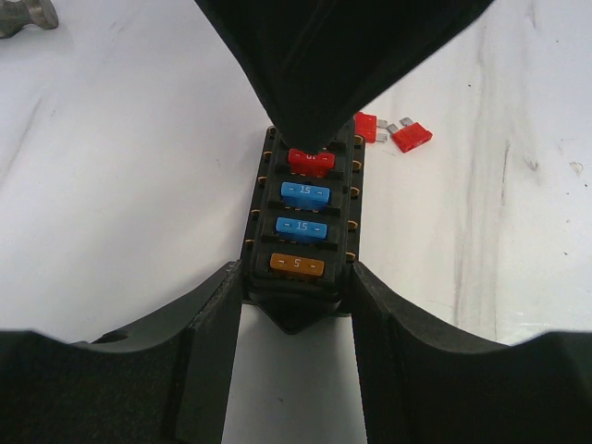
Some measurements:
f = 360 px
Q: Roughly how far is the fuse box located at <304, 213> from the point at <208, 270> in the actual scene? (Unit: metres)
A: 0.054
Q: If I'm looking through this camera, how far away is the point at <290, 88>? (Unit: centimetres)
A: 9.6
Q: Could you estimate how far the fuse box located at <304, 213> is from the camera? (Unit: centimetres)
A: 14.4
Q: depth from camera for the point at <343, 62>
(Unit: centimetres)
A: 8.4
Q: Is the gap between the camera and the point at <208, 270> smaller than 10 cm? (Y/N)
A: N
